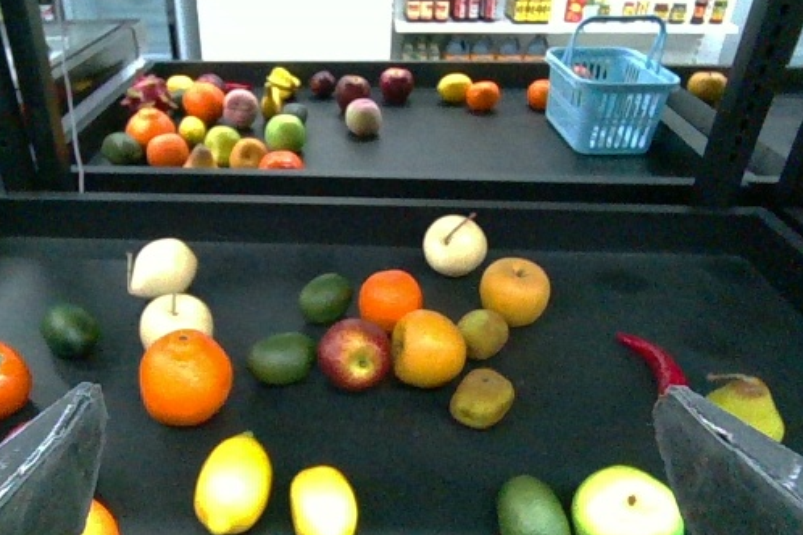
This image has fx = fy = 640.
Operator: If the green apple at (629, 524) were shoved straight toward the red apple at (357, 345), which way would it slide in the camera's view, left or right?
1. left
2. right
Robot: 1
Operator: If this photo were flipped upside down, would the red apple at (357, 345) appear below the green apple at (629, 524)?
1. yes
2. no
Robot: 1
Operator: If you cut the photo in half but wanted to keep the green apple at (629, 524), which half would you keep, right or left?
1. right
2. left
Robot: 1
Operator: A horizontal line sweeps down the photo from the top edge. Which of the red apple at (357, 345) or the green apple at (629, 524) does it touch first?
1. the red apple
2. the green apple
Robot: 1
